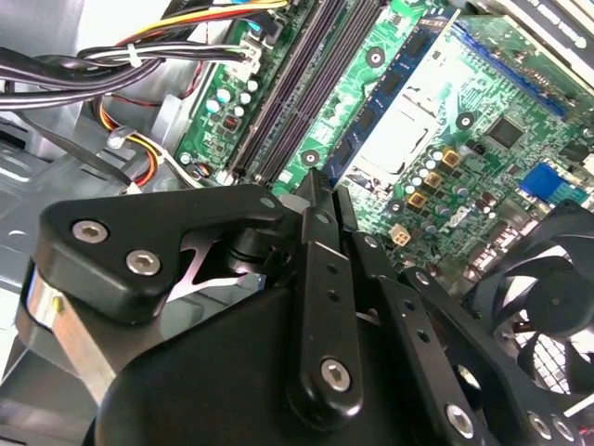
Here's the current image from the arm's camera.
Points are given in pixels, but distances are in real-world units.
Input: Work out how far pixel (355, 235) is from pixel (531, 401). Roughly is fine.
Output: 7 centimetres
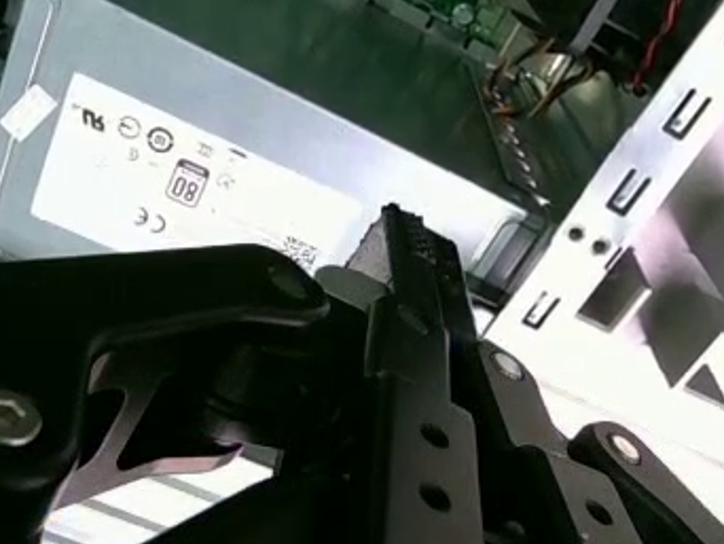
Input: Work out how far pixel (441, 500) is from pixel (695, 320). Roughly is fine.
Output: 34 centimetres
